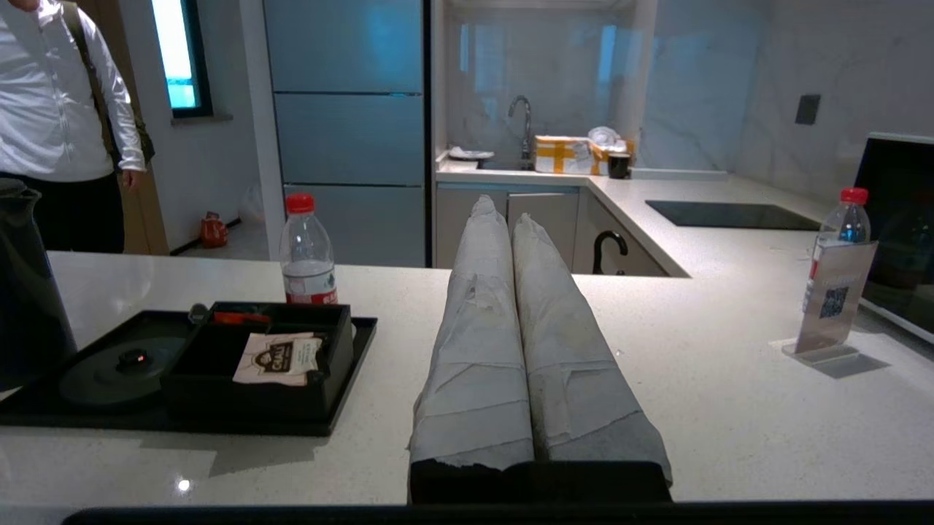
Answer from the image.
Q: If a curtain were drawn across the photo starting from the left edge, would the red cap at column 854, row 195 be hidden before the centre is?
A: no
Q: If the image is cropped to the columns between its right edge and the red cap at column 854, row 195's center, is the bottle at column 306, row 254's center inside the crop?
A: no
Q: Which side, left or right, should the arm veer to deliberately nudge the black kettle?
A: left
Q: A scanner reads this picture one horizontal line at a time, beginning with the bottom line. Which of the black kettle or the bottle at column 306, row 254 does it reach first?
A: the black kettle
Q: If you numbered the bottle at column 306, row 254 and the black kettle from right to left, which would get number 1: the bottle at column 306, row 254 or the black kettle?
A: the bottle
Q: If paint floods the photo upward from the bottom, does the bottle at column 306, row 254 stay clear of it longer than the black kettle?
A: yes
